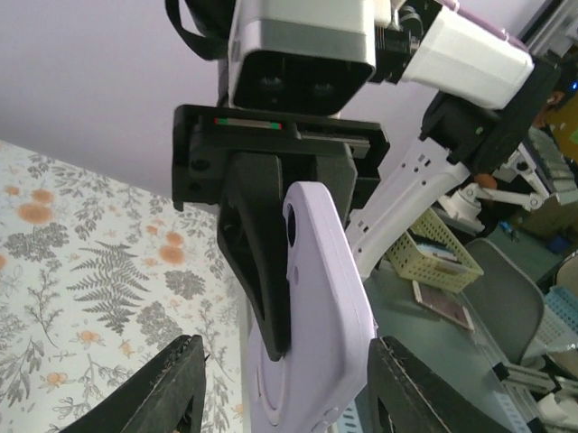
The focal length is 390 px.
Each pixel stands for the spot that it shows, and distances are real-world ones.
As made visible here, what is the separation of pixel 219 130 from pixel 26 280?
1.349 feet

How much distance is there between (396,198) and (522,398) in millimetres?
580

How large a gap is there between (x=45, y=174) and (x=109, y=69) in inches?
7.82

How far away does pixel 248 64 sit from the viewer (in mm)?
117

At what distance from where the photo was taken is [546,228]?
547.6 centimetres

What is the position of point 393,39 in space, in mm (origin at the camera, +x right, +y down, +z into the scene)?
(35, -59, 131)

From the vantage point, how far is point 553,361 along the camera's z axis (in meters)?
1.222

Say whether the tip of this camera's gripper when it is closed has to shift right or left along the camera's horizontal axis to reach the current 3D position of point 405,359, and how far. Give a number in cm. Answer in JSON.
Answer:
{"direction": "right", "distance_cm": 2.3}

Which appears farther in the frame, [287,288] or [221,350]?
[221,350]

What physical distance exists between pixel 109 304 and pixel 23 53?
0.431m

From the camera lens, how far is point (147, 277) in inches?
21.41

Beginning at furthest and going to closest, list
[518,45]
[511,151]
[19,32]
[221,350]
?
[19,32] > [221,350] > [511,151] > [518,45]

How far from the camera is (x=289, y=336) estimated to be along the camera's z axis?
143 mm

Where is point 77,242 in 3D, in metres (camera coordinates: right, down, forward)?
(-0.292, 0.035, 0.529)

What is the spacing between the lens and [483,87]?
35.9 cm

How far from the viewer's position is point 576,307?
1.336 m

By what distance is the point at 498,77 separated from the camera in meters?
0.357

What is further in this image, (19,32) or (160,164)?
(160,164)

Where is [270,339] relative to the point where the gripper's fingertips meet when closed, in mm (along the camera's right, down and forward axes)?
(-7, 12, 52)

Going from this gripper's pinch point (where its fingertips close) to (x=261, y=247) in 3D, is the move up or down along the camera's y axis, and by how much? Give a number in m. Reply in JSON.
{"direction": "up", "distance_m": 0.022}

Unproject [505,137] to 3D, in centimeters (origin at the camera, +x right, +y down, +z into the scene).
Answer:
(22.1, -8.1, 40.1)

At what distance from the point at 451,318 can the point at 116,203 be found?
0.719 m

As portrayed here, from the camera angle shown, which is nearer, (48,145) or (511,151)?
(511,151)

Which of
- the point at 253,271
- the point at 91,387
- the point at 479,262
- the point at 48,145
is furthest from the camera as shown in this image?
the point at 479,262

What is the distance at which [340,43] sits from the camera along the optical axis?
116mm

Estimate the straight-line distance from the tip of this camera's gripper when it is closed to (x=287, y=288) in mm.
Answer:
52

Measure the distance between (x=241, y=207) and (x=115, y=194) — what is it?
564mm
